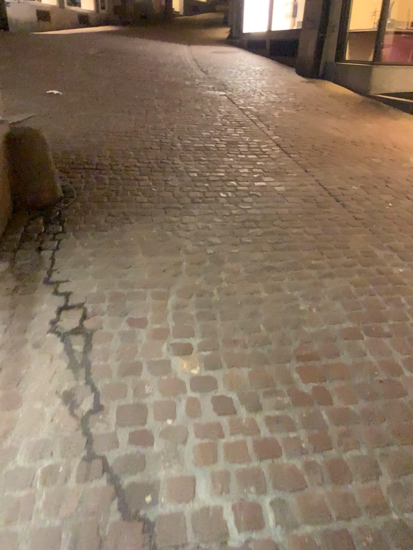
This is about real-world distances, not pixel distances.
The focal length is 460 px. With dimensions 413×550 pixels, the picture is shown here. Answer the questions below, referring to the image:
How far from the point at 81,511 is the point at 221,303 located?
44.0 inches

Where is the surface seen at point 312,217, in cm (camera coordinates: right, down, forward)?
(73, -36, 311)

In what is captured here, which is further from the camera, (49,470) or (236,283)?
(236,283)

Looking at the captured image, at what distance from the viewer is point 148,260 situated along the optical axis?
8.11ft

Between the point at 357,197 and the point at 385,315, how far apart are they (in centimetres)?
158

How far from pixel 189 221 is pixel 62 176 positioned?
45.1 inches

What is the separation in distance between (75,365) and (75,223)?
1.27 metres

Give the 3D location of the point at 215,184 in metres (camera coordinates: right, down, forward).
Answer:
(0.07, -0.65, 3.50)

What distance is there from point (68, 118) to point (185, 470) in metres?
4.40

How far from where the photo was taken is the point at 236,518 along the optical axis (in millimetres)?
1272

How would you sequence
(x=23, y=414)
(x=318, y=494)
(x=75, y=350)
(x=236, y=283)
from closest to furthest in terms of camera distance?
(x=318, y=494) < (x=23, y=414) < (x=75, y=350) < (x=236, y=283)

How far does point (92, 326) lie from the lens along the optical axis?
1.96 m

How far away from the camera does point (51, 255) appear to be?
8.02ft

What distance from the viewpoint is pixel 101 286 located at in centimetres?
222

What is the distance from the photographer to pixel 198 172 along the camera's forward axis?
371 cm

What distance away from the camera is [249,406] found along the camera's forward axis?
163cm

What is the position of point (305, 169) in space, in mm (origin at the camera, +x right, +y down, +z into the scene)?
(868, -864, 3961)

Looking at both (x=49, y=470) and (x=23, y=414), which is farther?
(x=23, y=414)

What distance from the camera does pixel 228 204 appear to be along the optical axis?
3.20m

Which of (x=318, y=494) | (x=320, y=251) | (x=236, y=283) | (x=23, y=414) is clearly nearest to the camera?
(x=318, y=494)

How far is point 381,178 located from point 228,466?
3179mm

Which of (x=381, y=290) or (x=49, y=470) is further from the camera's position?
(x=381, y=290)

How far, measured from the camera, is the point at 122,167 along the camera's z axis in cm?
367
